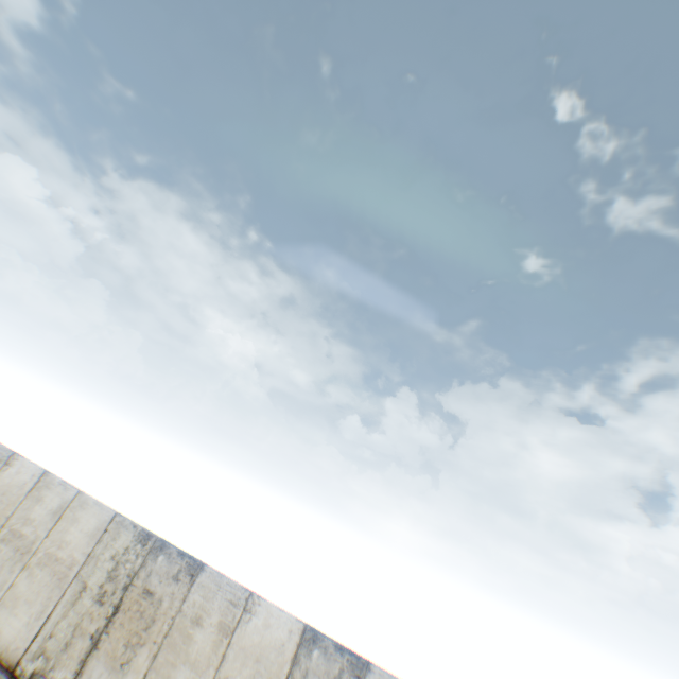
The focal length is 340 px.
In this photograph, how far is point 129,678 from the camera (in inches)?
247

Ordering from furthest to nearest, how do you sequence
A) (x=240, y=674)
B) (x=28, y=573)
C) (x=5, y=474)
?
(x=5, y=474) → (x=28, y=573) → (x=240, y=674)

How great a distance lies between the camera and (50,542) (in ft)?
25.1

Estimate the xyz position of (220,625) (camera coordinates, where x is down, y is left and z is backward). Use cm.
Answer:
(551, 230, -655)

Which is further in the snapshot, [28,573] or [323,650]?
[28,573]

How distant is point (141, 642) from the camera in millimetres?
6535

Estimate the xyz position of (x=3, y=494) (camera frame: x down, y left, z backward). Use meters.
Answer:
(3.81, 8.22, -8.31)

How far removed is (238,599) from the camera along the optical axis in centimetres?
673

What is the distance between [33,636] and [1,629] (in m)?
0.75

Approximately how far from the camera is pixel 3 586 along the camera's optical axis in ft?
23.9

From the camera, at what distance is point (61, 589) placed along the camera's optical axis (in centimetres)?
714

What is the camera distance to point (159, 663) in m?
6.34

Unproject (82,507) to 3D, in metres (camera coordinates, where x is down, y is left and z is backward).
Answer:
(3.94, 6.03, -7.96)

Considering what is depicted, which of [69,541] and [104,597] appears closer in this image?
[104,597]

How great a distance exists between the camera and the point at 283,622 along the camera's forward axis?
21.2 ft

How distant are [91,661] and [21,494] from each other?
4.23 meters

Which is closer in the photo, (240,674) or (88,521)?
(240,674)

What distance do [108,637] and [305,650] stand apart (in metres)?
3.90

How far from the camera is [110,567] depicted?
726 cm

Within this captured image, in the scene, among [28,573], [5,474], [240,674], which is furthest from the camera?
[5,474]

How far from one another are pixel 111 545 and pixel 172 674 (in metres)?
2.80

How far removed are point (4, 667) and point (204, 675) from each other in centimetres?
401

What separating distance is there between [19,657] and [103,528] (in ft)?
7.75
